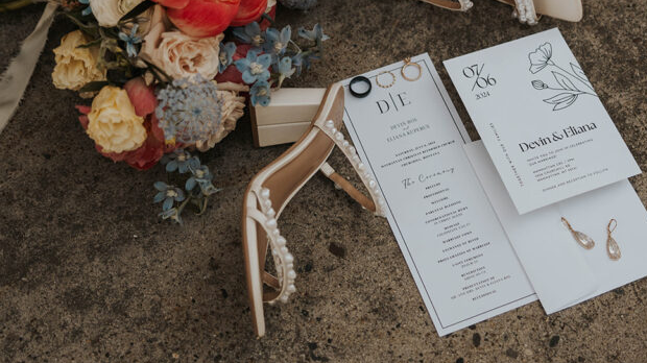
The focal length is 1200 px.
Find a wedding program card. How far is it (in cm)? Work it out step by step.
Position in the image: (436, 197)
Edge pixels: (381, 67), (487, 317)
Size in the image = √((487 - 381)² + (317 - 67)²) = 272 px
Actual size ≈ 27.8 cm
Depth = focal length · actual size / size in the image = 1200 · 27.8 / 272 = 122.6 cm
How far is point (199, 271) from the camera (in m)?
1.20
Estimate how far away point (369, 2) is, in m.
1.35
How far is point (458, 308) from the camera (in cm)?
117.8
